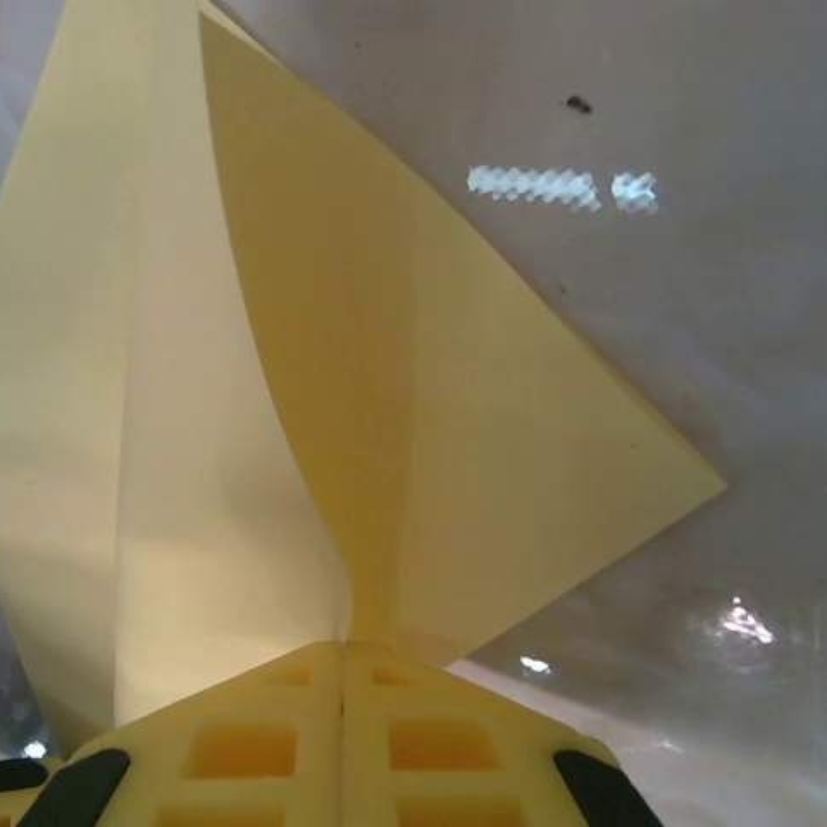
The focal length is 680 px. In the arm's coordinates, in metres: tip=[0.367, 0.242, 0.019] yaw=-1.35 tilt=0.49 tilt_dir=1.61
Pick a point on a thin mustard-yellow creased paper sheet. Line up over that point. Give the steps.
Thin mustard-yellow creased paper sheet: at (235, 335)
Spot straight below the gripper: (371, 642)
Gap right in the picture ≈ -0.020 m
Gap up in the picture ≈ 0.044 m
Picture right, in the arm's axes = (cos(yaw), sin(yaw)) = (cos(-1.35), sin(-1.35)) = (0.219, -0.976)
Picture up, in the arm's axes = (-sin(yaw), cos(yaw)) = (0.976, 0.219)
Move = gap right × picture right + gap up × picture up = -0.020 × (0.219, -0.976) + 0.044 × (0.976, 0.219) = (0.039, 0.029) m
New position = tip + move = (0.367, 0.242) + (0.039, 0.029) = (0.406, 0.271) m
Distance to move = √(0.039² + 0.029²) = 0.049 m
Lined up before moving (within 0.02 m)? 0.049 ≥ 0.02, so no
